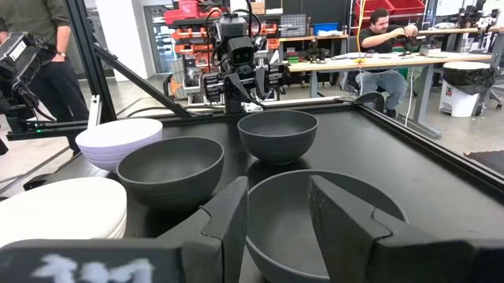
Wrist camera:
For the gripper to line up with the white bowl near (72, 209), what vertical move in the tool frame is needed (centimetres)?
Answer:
11.4 centimeters down
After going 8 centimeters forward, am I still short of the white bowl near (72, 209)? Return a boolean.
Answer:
true
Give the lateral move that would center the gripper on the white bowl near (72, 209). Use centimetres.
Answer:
21.4 centimeters left
